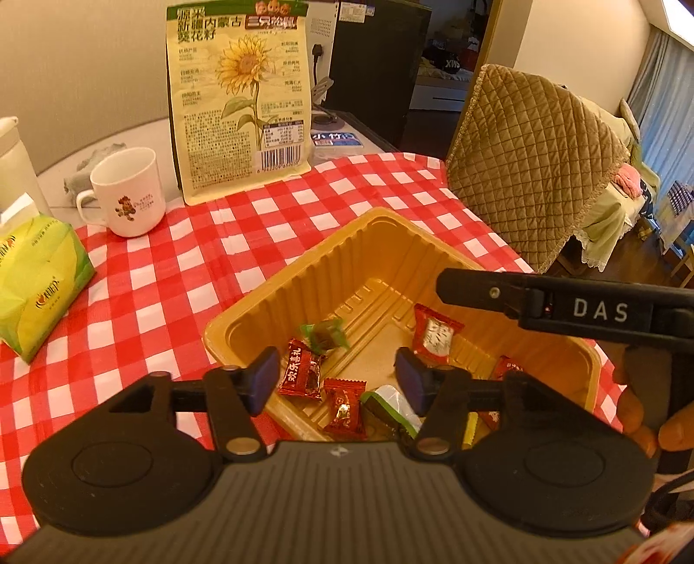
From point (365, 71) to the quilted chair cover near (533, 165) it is 0.507 m.
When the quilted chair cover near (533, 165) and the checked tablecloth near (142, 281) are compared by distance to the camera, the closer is the checked tablecloth.
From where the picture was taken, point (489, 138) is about 0.725 m away.
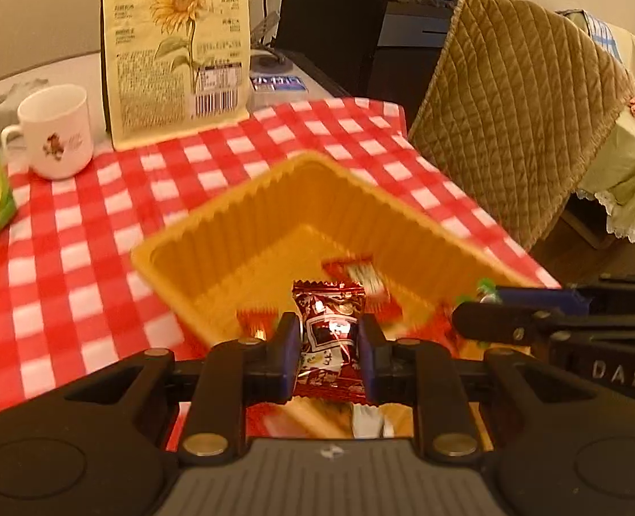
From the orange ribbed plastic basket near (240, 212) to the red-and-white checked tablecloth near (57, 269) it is 0.182 m.
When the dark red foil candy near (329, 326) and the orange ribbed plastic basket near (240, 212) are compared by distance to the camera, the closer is the dark red foil candy.
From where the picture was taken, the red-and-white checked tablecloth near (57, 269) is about 0.339 m away.
